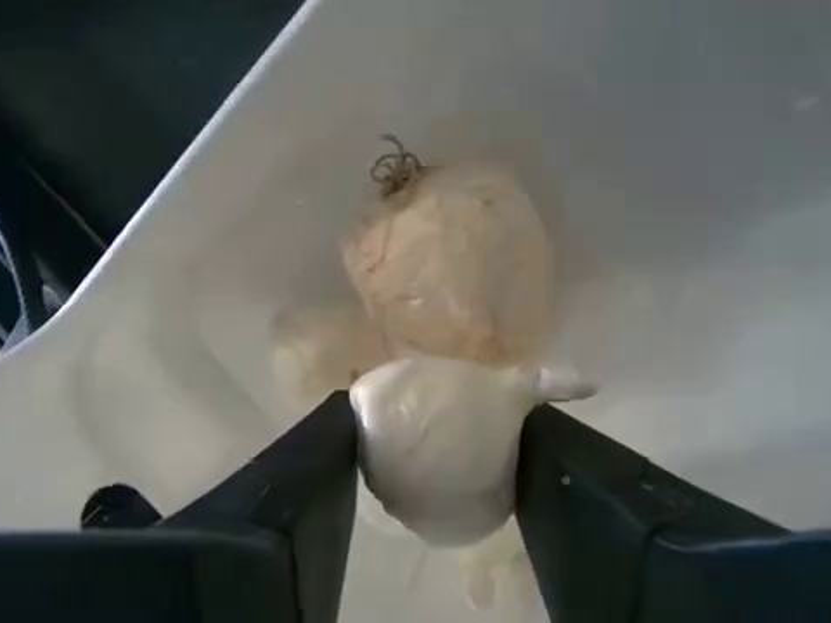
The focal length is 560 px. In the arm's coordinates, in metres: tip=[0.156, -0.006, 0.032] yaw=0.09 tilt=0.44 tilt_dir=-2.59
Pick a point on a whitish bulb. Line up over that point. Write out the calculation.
Whitish bulb: at (431, 454)
Where the gripper would land: (432, 414)
Error right in the picture ≈ 0.006 m
Error up in the picture ≈ 0.010 m (measured in the arm's xy plane; from this camera angle, the point appears below the landing spot)
Picture right, in the arm's axes = (cos(yaw), sin(yaw)) = (cos(0.09), sin(0.09)) = (0.996, 0.090)
Picture up, in the arm's axes = (-sin(yaw), cos(yaw)) = (-0.090, 0.996)
Move = error right × picture right + error up × picture up = 0.006 × (0.996, 0.090) + 0.010 × (-0.090, 0.996) = (0.005, 0.011) m
Target = tip + move = (0.156, -0.006) + (0.005, 0.011) = (0.161, 0.005) m
Length of the move = √(0.005² + 0.011²) = 0.012 m
Lined up before the move (within 0.02 m)? 0.012 < 0.02, so yes
